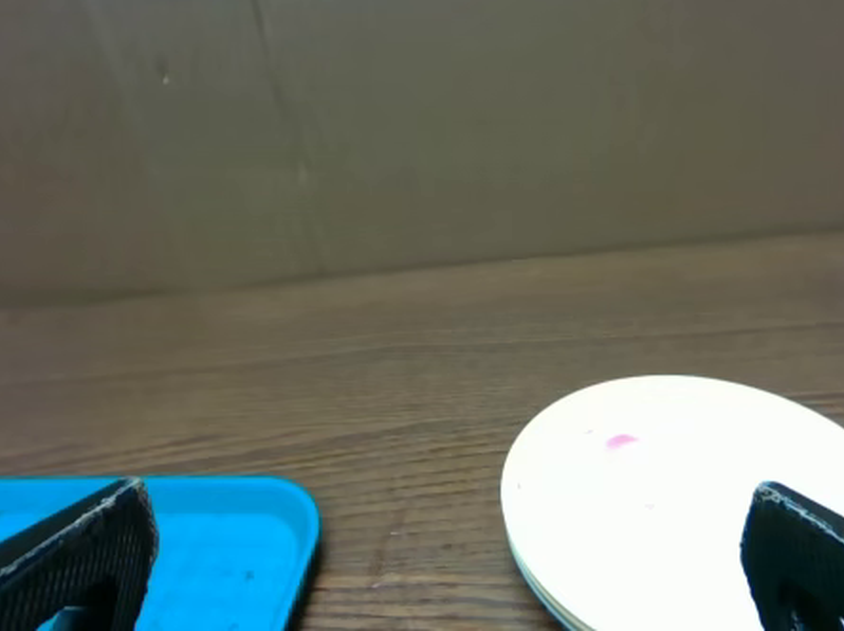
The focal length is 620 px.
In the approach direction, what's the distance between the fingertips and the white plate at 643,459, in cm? 19.4 centimetres
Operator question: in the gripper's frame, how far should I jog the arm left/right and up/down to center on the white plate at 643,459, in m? Right: 0.106 metres; down: 0.153 metres
